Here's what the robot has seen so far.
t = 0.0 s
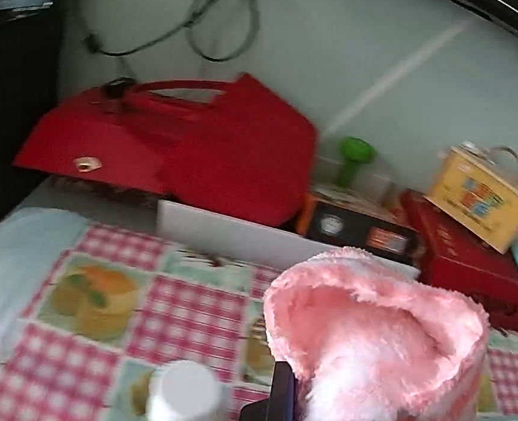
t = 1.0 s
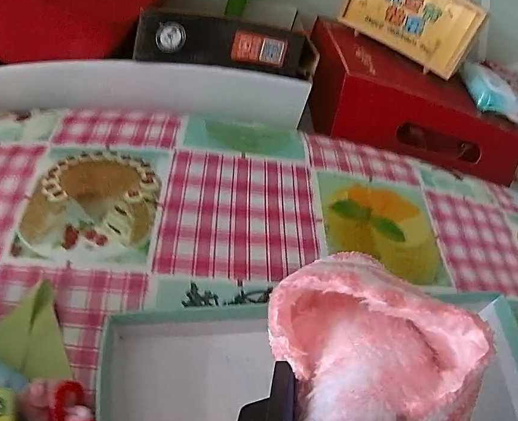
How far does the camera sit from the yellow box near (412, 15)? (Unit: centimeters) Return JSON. {"estimate_cm": 45.6}
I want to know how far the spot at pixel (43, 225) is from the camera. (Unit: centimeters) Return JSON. {"estimate_cm": 24.5}
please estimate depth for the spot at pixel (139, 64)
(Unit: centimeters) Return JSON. {"estimate_cm": 35.5}
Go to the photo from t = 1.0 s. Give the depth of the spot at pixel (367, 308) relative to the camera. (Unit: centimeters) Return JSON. {"estimate_cm": 10.7}
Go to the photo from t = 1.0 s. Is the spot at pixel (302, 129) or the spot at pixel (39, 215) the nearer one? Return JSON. {"estimate": "spot at pixel (39, 215)"}
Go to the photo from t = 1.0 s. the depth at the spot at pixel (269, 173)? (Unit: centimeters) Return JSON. {"estimate_cm": 31.7}
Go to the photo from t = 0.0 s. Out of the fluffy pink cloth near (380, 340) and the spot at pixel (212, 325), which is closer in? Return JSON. {"estimate": "fluffy pink cloth near (380, 340)"}
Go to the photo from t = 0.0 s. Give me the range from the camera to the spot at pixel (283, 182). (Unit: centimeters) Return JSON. {"estimate_cm": 52.8}
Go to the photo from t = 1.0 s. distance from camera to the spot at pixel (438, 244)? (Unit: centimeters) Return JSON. {"estimate_cm": 30.6}
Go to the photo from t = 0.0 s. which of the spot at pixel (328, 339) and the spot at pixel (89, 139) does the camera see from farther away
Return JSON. {"estimate": "spot at pixel (89, 139)"}
